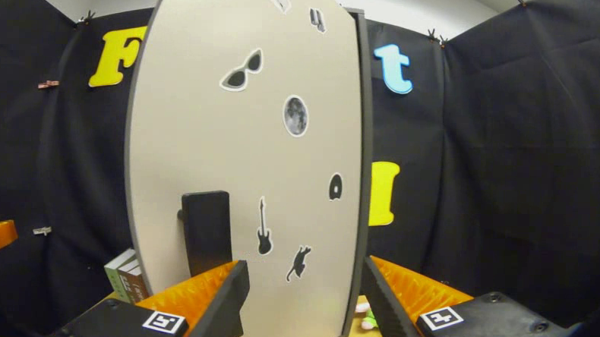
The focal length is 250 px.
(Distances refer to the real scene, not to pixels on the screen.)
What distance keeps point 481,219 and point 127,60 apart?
1466mm

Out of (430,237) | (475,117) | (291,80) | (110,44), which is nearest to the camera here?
(291,80)

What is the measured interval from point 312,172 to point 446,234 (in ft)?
3.35

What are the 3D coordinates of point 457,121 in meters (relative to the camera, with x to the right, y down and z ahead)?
(0.731, -0.232, 0.940)

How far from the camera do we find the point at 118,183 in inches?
22.66

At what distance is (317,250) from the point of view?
30.9 cm

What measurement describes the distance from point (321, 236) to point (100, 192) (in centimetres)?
66.8

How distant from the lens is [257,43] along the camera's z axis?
20.3 centimetres

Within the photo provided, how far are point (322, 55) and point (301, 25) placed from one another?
0.06m

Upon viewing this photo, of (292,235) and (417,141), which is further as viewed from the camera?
(417,141)

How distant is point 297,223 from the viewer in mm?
270

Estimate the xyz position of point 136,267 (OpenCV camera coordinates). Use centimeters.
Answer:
(-39.9, 28.5, 45.5)

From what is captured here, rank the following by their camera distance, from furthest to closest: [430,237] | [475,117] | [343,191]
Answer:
[430,237] → [475,117] → [343,191]

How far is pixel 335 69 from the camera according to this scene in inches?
12.74

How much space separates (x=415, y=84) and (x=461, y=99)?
241 mm

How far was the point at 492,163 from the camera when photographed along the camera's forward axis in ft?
2.44

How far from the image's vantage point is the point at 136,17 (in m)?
0.55

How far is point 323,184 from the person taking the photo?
1.010 ft

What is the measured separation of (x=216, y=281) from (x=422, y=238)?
117.2cm

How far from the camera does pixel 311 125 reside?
0.28 metres

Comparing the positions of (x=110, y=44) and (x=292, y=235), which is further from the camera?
(x=110, y=44)

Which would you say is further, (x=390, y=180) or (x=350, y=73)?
(x=390, y=180)

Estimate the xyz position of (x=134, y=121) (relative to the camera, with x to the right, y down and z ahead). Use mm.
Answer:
(-104, -32, 125)
